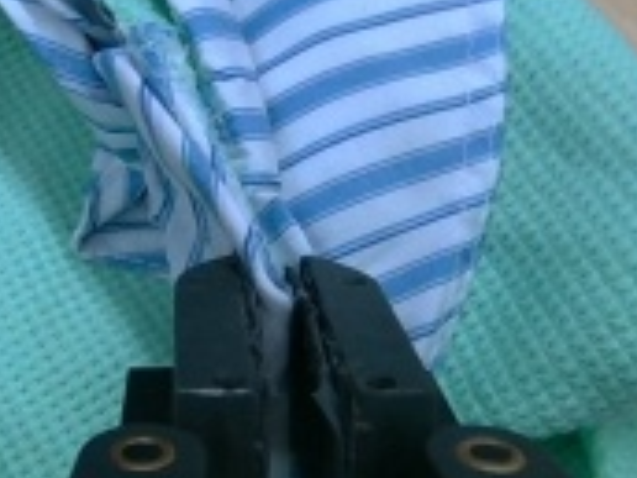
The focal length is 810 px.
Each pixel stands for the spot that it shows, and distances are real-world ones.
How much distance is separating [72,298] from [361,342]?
0.195 feet

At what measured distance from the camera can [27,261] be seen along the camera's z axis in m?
0.13

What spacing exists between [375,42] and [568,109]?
2.6cm

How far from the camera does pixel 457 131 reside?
106 millimetres

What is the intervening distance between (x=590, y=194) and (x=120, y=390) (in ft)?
0.24

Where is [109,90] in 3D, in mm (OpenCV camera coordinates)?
(-28, -20, 106)

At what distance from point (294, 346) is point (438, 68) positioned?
0.140 feet

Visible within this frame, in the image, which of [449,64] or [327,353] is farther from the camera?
[449,64]

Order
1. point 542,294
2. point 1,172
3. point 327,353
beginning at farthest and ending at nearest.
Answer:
point 1,172 > point 542,294 > point 327,353

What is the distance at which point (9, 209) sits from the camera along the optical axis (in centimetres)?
13.6

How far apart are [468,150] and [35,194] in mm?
74

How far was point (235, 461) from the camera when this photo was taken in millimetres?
73

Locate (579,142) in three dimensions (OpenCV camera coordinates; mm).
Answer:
(32, -12, 107)

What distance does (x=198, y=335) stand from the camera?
0.262ft

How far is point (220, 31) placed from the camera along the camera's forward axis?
108 millimetres

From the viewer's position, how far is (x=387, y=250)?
0.10 m

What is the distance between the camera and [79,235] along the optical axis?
0.12 m

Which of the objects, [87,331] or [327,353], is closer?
[327,353]

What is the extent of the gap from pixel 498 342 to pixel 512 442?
0.03 metres

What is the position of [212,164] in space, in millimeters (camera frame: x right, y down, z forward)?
(-12, -9, 93)

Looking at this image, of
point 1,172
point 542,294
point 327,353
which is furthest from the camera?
point 1,172

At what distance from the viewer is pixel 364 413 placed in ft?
0.24
